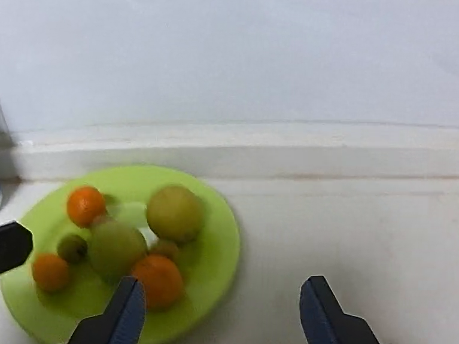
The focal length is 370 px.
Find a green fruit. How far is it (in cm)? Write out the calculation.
Pixel: (175, 212)
Endpoints: (147, 205), (202, 221)
Size in pixels = √((202 - 147)² + (221 - 205)²) = 57 px
Real size ≈ 4.9 cm
Distance from the camera = focal length · real size / size in pixels = 370 · 4.9 / 57 = 31.8 cm
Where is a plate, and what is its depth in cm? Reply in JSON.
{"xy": [209, 260], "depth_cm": 30.1}
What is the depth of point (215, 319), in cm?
27.3
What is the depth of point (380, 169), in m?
0.395
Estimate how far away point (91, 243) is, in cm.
28.0
